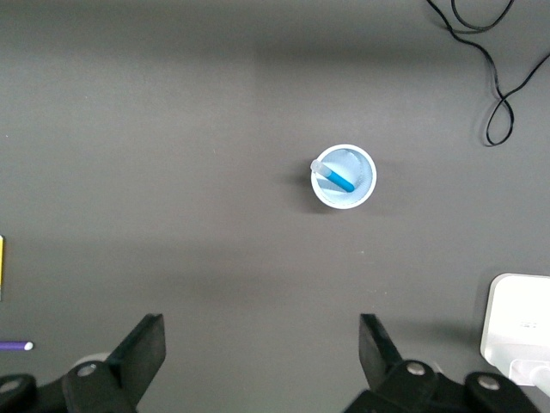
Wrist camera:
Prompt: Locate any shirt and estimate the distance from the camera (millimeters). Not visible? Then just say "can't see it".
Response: can't see it

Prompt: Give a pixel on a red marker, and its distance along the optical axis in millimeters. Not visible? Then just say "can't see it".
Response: can't see it

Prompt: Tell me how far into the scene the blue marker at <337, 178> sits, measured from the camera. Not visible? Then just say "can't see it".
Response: 499 mm

